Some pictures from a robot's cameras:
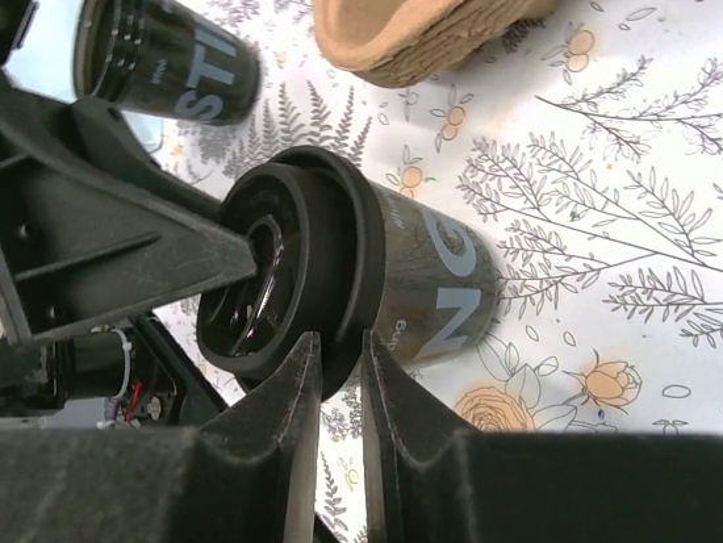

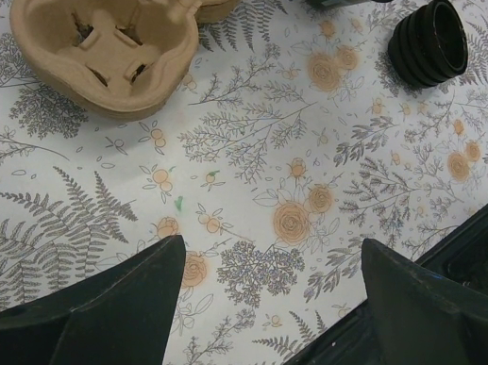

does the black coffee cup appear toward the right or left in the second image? Right.
